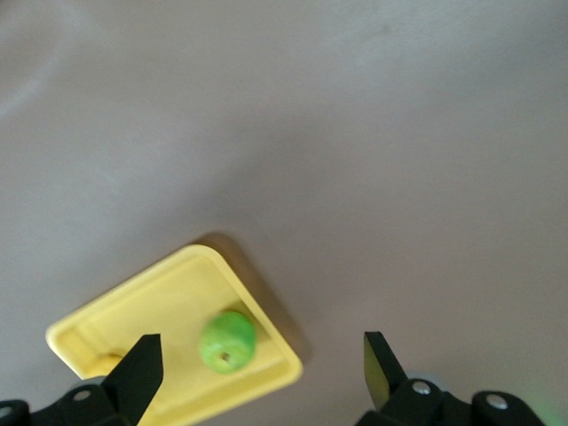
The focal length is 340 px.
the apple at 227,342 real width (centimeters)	8.1
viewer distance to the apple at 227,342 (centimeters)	45.8
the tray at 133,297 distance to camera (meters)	0.520
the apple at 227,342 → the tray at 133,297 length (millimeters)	172
